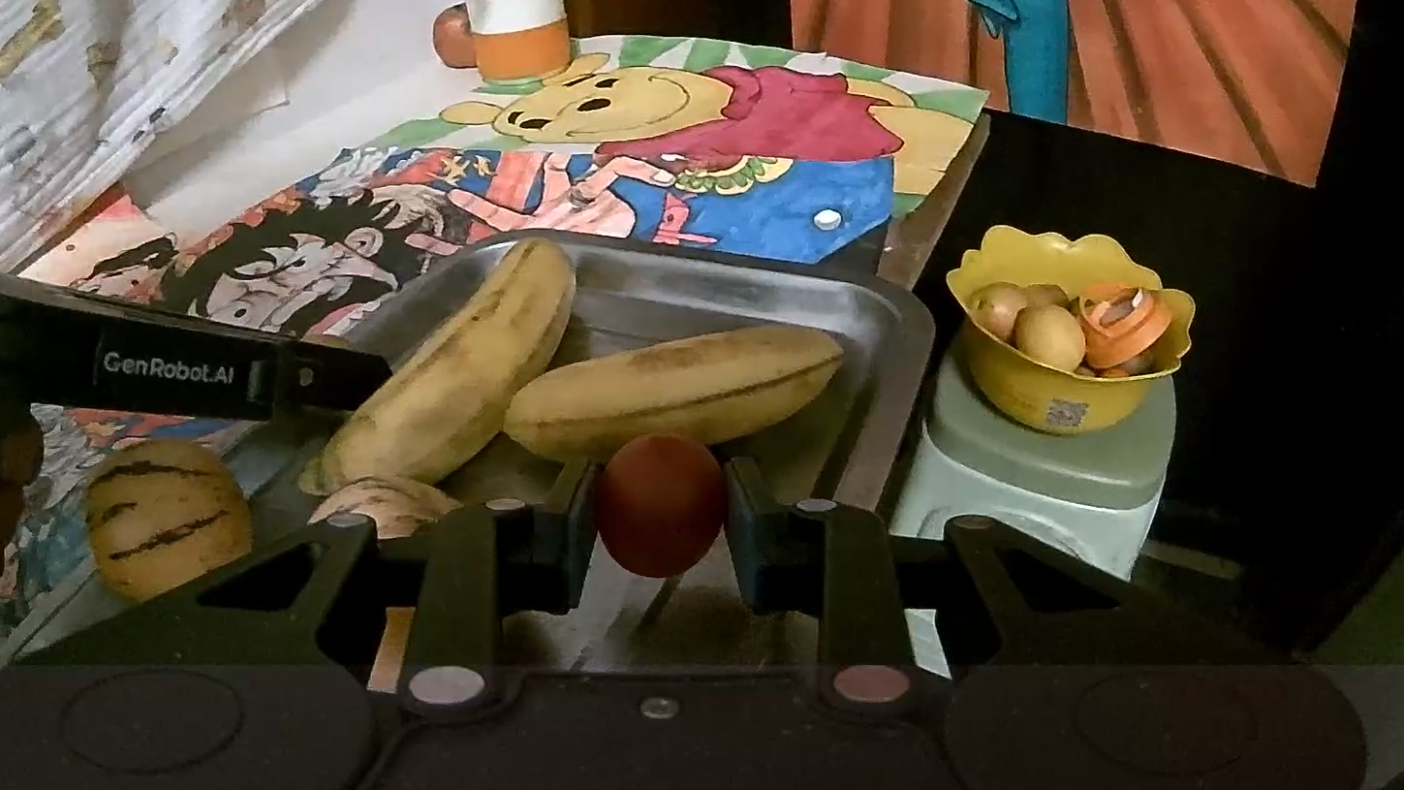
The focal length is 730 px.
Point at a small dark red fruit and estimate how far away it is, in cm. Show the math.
Location: (660, 502)
Edge pixels: (660, 436), (660, 578)
Size in the image = 578 - 436 = 142 px
Real size ≈ 2.8 cm
Depth = focal length × real size / size in the image = 730 × 2.8 / 142 = 14.4 cm
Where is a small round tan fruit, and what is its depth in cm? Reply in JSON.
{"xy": [1047, 335], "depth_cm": 49.4}
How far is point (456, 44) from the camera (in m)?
0.592
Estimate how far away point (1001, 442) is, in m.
0.537
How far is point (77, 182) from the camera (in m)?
0.371
